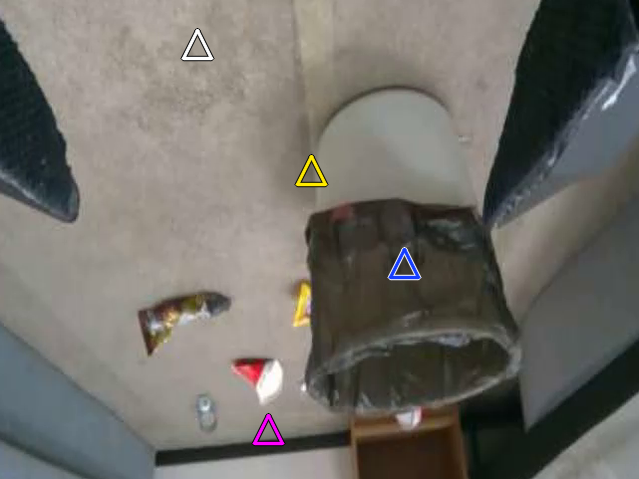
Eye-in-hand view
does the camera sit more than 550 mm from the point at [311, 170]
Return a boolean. True
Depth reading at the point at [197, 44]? 533 mm.
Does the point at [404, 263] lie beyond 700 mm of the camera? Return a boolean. False
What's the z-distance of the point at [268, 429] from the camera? 1865 mm.
